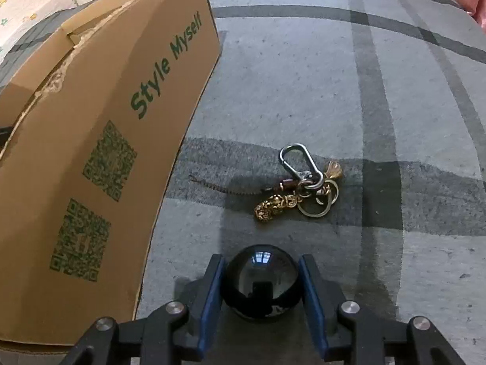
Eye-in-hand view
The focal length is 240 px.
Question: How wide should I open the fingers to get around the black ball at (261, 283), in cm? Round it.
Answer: From the image, the width of the black ball at (261, 283) is estimated at 4 cm.

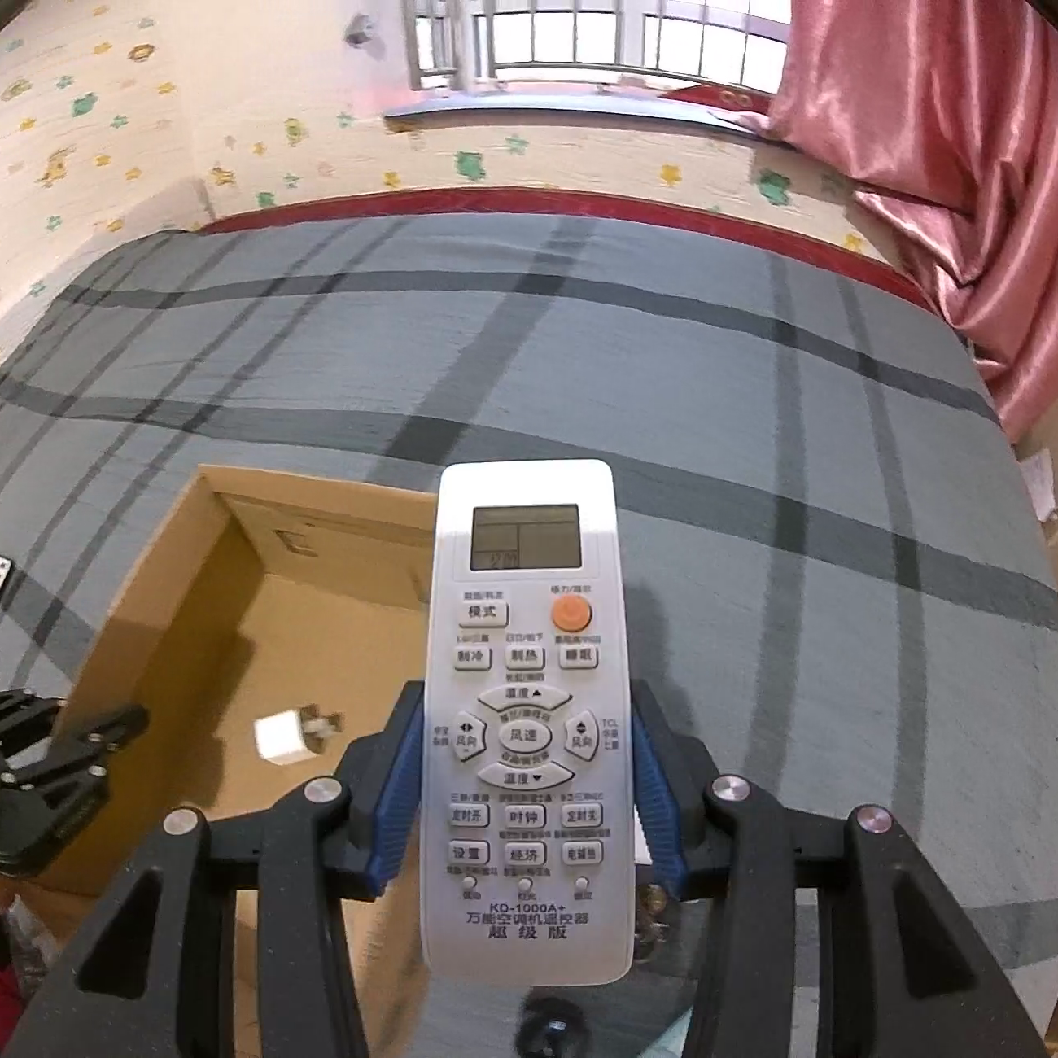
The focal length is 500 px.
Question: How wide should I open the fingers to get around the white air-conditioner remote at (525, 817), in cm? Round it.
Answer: From the image, the width of the white air-conditioner remote at (525, 817) is estimated at 5 cm.

